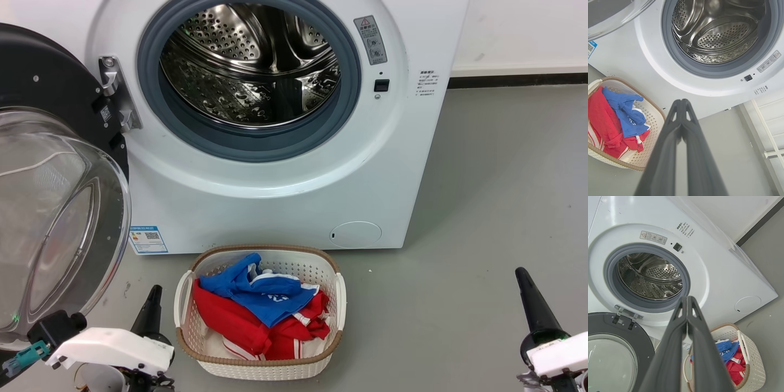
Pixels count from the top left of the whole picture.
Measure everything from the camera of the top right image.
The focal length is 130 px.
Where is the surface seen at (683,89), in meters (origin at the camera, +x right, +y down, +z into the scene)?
(-0.011, -0.036, 0.544)

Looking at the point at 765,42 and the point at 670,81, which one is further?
the point at 670,81

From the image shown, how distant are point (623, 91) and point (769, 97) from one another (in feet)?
5.863

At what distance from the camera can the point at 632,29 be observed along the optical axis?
39.8 cm

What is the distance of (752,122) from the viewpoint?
1913mm

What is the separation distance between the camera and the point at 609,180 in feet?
1.489

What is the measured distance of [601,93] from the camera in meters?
0.388

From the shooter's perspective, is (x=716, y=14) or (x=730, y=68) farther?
(x=716, y=14)

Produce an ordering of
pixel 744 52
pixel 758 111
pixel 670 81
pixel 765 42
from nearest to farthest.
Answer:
pixel 765 42 < pixel 744 52 < pixel 670 81 < pixel 758 111

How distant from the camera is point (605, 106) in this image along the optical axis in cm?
39.3

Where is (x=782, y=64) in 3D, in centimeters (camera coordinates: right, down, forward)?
(30.9, -10.9, 41.8)

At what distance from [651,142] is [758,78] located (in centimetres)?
46.0

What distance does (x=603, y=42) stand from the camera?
44.2 cm

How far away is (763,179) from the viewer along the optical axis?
59.32 inches

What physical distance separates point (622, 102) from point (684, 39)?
0.567 m

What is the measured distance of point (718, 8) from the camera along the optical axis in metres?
0.660

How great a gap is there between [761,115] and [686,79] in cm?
167.9
